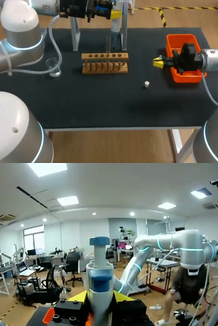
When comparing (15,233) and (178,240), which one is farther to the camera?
(15,233)

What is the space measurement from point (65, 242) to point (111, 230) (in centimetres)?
254.7

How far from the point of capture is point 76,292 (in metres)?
2.254

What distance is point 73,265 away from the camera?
291.2cm

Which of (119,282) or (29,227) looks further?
(29,227)

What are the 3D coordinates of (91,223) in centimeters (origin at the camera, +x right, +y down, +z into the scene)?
(-91.0, -112.8, 521.2)

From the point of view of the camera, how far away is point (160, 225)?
19.516 feet

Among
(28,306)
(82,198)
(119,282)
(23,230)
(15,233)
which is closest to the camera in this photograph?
(119,282)

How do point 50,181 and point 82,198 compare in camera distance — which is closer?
point 50,181

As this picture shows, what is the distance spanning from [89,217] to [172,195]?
3.985 m

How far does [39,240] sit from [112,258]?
423.7 centimetres

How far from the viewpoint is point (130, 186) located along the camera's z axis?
2278 mm

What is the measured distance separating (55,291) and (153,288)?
2.224 meters

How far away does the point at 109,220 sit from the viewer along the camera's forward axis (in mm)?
5411

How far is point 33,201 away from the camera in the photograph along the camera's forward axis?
6.773 feet

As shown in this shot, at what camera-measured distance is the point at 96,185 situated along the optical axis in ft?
7.130

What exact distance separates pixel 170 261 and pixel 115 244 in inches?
132.23

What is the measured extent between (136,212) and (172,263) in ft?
10.319

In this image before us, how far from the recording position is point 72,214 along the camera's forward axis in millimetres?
4076

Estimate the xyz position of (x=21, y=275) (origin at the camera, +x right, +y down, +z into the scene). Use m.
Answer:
(-1.683, 0.567, 1.320)

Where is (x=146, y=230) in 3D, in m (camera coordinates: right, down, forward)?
(2.291, -0.911, 5.840)

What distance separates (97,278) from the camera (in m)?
0.077

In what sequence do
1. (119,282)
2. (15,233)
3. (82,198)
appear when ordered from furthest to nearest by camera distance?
(15,233) → (82,198) → (119,282)
